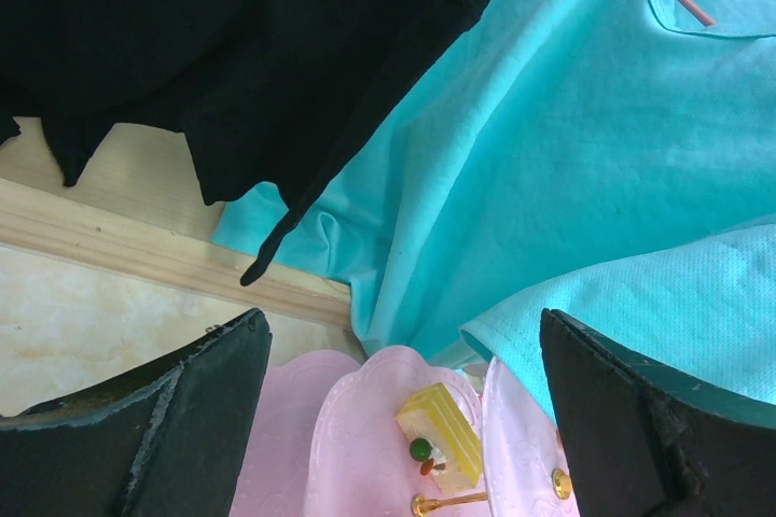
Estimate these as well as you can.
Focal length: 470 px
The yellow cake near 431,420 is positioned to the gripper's right.
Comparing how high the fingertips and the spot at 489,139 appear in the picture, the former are lower.
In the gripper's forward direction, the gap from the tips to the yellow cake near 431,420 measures 3.2 cm.
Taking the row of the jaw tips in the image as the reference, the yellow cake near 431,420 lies below it.
